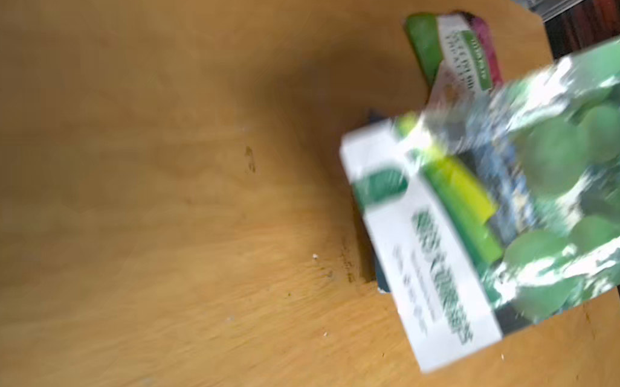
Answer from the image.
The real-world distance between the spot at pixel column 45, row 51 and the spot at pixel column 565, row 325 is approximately 46.1 cm.
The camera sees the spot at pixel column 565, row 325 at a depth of 38.6 cm.
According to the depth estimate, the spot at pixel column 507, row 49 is 45.7 cm from the camera.
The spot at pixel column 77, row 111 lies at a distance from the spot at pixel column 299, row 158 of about 9.8 cm.
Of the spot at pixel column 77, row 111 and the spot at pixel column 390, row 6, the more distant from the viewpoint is the spot at pixel column 390, row 6.
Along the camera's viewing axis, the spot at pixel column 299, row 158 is 24.3 cm out.
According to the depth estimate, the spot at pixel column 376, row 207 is 16.8 cm from the camera.
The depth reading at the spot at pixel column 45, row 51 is 19.2 cm.
